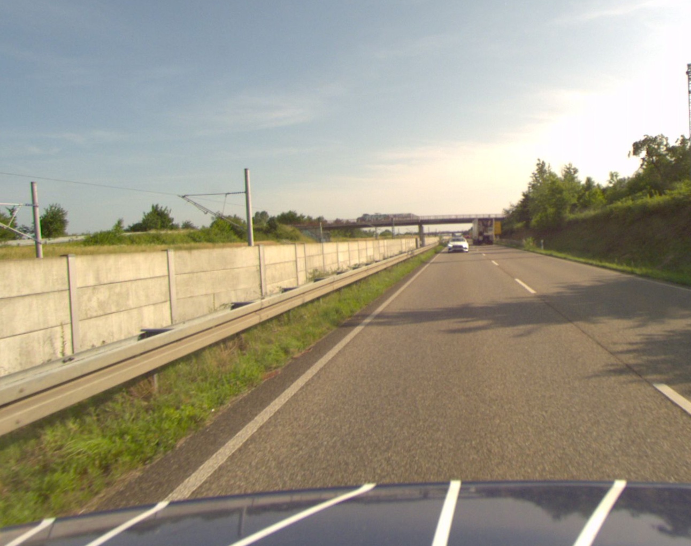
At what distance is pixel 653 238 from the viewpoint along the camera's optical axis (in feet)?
74.8

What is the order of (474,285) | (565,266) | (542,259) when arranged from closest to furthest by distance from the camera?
(474,285) → (565,266) → (542,259)

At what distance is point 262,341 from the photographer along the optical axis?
8001 millimetres

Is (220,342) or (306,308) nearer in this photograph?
(220,342)

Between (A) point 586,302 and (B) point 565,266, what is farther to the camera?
(B) point 565,266

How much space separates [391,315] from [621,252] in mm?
21037

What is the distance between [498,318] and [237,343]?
198 inches

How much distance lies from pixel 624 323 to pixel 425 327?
11.7 ft

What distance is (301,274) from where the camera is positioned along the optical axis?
122ft

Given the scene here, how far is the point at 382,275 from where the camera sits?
18795mm

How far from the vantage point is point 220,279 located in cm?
2384

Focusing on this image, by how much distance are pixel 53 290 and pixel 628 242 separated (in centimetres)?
2646

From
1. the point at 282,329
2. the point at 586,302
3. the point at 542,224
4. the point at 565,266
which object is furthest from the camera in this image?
the point at 542,224

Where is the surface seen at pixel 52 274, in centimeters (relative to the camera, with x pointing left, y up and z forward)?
(797, 4, 1635)

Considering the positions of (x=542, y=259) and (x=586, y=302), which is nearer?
(x=586, y=302)

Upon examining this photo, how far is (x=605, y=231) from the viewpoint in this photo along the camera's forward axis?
106 ft

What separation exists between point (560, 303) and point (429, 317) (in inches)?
128

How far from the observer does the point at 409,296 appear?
44.5 ft

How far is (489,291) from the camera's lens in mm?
13662

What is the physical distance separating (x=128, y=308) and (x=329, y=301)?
9930mm

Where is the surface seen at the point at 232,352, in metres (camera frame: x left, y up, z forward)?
(1.41, -1.08, 7.38)

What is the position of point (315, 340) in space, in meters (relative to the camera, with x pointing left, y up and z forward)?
(0.34, -1.04, 8.01)

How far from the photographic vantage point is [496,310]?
1038 centimetres
